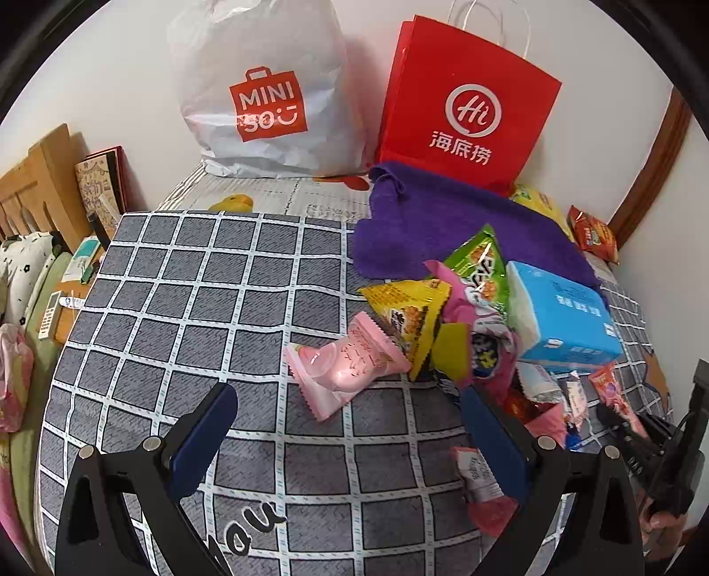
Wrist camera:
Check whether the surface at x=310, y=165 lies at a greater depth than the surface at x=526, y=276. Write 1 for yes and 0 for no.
1
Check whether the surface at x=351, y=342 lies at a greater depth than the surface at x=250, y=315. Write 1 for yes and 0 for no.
0
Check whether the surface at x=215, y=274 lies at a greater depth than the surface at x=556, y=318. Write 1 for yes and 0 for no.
1
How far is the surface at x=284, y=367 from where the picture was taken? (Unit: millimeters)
176 millimetres
